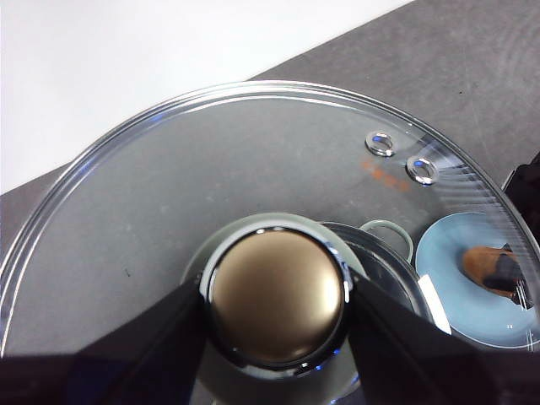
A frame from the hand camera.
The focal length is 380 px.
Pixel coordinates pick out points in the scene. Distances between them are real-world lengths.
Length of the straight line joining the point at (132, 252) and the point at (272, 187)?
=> 24.0 cm
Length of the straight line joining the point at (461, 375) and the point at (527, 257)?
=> 13.6 cm
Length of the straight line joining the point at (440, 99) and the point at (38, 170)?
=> 77.6 cm
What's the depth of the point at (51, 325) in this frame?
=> 53.3 cm
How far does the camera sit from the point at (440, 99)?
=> 73.9 cm
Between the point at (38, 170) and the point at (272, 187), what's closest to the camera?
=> the point at (272, 187)
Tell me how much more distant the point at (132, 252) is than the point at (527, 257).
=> 41.4 cm
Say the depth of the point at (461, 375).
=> 6.1 cm
